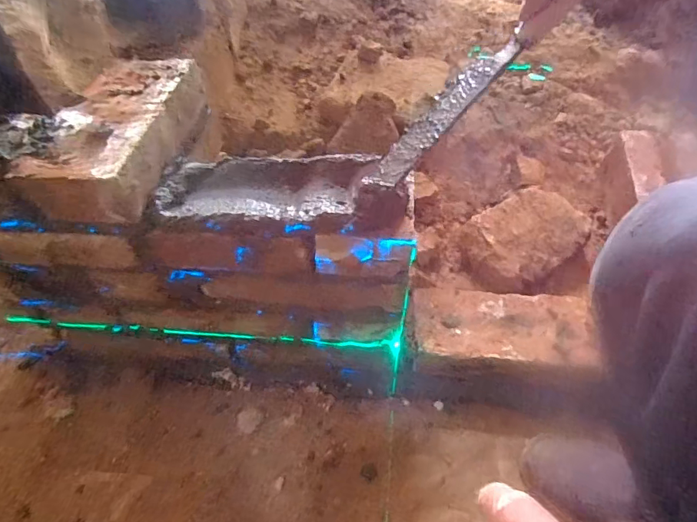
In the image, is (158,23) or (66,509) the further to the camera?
(158,23)

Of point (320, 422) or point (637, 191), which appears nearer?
point (320, 422)

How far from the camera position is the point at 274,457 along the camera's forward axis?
0.589 m

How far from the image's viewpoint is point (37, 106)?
486mm

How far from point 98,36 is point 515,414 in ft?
2.430

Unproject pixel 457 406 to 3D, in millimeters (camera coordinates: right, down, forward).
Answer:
(150, 201, 629)

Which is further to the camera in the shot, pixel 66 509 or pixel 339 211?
pixel 66 509

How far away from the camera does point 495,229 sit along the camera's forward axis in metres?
0.757

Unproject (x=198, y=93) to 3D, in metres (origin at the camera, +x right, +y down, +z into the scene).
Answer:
(-0.183, -0.204, 0.551)

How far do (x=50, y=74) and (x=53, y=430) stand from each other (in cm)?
46.1

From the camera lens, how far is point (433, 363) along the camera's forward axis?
1.979ft

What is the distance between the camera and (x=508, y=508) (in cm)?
21.0

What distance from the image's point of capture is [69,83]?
0.532 metres

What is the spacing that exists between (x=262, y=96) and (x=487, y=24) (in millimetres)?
609

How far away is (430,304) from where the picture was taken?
2.125ft

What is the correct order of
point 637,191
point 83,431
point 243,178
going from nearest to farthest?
point 243,178 < point 83,431 < point 637,191

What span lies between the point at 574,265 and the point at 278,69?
74.5cm

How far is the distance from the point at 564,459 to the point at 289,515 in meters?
0.337

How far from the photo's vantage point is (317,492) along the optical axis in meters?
0.561

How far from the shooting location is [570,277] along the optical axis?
31.87 inches

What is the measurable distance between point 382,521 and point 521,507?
387 millimetres

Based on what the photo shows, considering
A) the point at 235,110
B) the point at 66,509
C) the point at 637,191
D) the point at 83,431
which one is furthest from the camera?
the point at 235,110

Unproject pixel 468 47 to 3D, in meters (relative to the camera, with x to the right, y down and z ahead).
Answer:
(0.287, -0.512, 1.094)
